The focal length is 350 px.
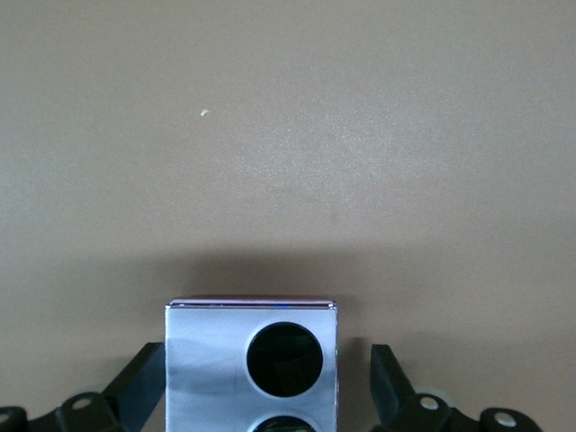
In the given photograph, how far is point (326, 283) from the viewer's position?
0.16 m

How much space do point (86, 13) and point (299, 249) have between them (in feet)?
0.48

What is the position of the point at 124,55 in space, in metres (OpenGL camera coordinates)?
(-0.077, 0.076, -0.161)

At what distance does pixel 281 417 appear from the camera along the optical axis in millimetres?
145

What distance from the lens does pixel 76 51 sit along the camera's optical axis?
0.16 meters

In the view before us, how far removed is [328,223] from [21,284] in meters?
0.15

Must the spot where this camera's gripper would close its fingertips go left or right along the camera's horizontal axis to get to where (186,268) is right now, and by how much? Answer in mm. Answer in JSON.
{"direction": "left", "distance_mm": 38}

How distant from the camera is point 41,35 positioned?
0.16 meters

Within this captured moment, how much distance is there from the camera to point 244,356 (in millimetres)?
146

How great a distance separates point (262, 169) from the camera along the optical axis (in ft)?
0.53

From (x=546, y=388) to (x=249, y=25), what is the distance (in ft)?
0.71

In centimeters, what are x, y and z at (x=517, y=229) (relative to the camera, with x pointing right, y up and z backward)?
(10.5, -0.4, -16.1)

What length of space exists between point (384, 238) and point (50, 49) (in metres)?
0.18

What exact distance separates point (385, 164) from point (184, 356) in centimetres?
12.2

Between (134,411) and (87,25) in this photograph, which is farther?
(87,25)

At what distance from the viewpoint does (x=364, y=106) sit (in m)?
0.16

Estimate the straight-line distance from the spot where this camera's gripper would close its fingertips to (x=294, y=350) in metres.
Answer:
0.02

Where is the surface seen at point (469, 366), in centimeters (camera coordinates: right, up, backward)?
(8.3, -6.8, -16.1)

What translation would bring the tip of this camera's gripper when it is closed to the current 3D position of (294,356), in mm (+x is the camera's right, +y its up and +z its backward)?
(12, 5, 19)

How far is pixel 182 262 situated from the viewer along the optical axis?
6.38 inches

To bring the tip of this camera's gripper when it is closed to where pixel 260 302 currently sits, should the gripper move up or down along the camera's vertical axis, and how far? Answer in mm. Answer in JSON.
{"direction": "up", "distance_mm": 27}

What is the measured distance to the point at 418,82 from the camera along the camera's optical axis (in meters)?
0.16

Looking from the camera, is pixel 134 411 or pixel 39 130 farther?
pixel 39 130

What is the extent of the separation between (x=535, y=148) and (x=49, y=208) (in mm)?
228

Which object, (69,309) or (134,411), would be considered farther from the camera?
(69,309)
